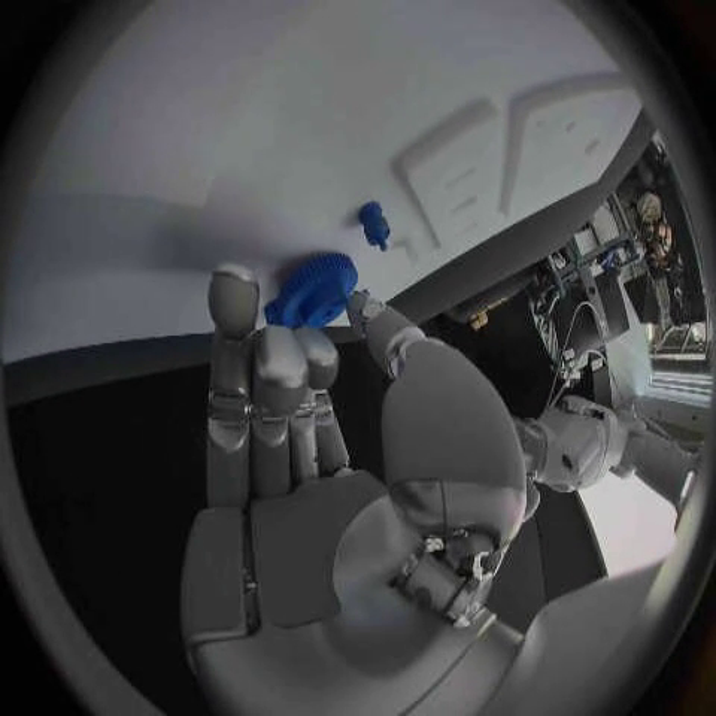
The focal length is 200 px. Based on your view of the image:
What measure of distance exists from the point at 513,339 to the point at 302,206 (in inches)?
105.78

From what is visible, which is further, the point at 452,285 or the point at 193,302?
the point at 452,285

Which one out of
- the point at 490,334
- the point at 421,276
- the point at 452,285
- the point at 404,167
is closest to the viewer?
the point at 404,167

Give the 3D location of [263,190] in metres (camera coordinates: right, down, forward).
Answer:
(-0.034, -0.052, 0.063)

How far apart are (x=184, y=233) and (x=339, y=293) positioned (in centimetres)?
8.9

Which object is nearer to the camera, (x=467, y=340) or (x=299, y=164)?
(x=299, y=164)

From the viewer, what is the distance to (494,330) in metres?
2.046

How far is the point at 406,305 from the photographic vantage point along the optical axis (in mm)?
341

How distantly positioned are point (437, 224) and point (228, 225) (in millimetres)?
124

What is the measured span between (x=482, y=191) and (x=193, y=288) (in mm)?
181

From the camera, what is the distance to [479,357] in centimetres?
215.8

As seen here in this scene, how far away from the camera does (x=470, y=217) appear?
0.119 m

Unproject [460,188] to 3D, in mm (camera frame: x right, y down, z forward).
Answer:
(61, -77, 88)

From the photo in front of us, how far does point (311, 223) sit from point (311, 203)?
1.2 centimetres

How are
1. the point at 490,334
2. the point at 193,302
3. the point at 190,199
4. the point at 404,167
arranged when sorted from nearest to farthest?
the point at 190,199 < the point at 404,167 < the point at 193,302 < the point at 490,334

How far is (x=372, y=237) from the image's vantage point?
0.097 m

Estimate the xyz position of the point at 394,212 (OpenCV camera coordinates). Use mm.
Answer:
(26, -69, 106)

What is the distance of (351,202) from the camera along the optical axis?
0.289 ft

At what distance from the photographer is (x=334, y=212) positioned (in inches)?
3.59

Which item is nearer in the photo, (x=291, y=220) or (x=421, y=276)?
(x=291, y=220)

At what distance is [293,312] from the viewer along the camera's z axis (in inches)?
5.19

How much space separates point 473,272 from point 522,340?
7.843 ft

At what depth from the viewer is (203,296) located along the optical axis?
100mm
